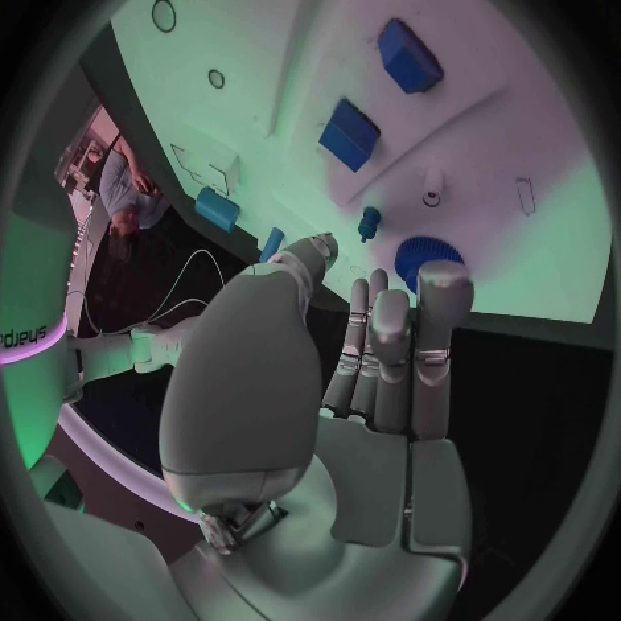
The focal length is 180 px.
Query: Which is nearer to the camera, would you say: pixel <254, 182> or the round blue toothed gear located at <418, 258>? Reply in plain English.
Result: The round blue toothed gear located at <418, 258> is nearer the lens.
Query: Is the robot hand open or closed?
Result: It is open.
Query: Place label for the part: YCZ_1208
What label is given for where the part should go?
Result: The part should go to the place labelled YCZ_1208.
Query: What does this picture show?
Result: A grey robot hand reaches toward a pale table holding several blue parts, with a person visible in the background.
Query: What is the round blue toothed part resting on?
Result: It is resting on the pale table, near the robot's fingertips.
